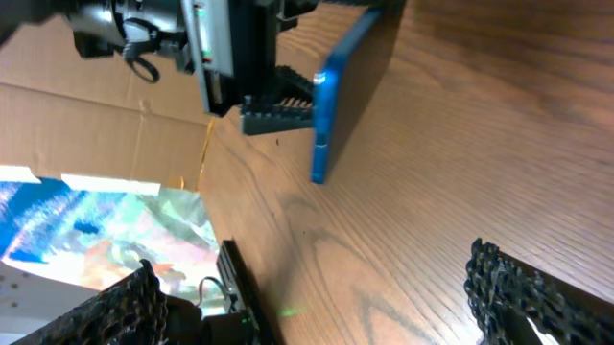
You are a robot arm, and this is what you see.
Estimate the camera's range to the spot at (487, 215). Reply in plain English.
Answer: Roughly 221 mm from the viewpoint.
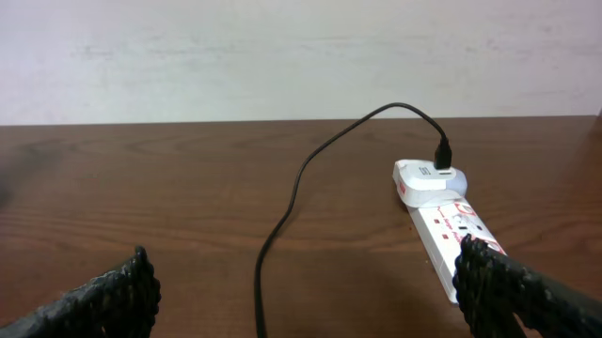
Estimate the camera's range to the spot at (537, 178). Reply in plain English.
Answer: Roughly 419 mm from the viewpoint.
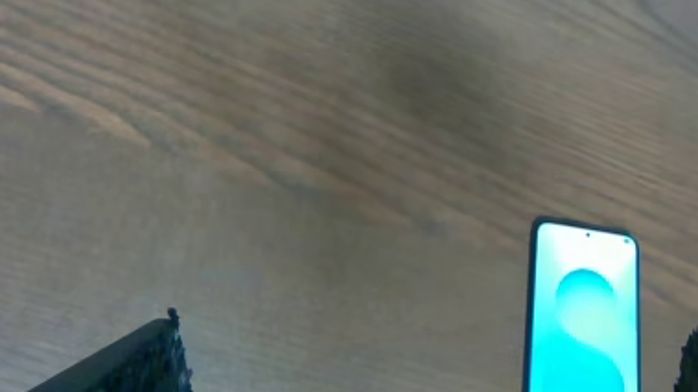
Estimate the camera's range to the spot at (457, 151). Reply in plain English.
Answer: Roughly 387 mm from the viewpoint.
